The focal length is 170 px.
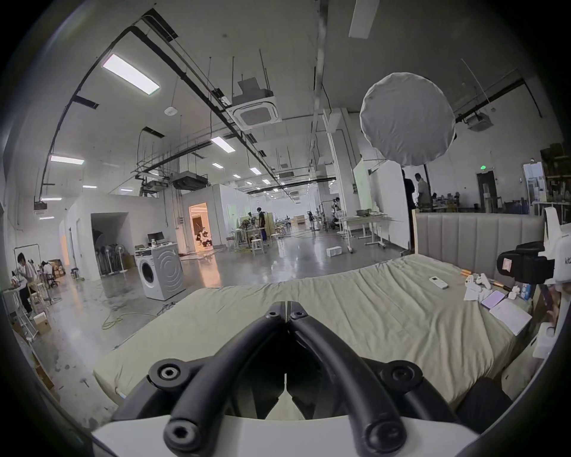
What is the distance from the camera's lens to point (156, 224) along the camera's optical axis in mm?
6426

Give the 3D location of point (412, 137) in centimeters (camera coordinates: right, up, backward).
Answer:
(104.5, 75.7, -100.5)

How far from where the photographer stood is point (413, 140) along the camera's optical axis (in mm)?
1017

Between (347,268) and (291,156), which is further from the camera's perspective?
(291,156)

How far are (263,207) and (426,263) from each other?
7.494m

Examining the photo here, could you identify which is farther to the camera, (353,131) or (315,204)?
(315,204)

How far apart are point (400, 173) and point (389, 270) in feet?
7.609

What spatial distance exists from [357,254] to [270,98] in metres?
3.589

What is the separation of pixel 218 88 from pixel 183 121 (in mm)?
2016

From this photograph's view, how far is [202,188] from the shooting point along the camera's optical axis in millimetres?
7422

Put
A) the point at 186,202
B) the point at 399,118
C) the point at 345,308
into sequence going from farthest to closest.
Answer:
1. the point at 186,202
2. the point at 399,118
3. the point at 345,308

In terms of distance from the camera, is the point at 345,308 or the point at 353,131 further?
the point at 353,131

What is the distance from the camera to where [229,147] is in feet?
15.246

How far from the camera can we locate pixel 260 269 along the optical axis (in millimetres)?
3532

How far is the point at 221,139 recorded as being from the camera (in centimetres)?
407.7

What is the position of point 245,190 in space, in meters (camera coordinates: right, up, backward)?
(-2.047, 1.960, -8.354)

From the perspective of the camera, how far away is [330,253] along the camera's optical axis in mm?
3533

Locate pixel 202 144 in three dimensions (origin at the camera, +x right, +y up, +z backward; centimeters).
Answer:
(-267.0, 271.2, -458.7)

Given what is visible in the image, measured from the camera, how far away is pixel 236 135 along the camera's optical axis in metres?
4.425

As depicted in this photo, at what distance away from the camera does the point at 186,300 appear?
42.26 inches

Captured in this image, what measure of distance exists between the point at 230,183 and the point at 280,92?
5145 millimetres

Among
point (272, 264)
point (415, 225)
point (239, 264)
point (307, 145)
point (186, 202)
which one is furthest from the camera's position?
point (307, 145)

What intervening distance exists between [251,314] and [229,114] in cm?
361.4
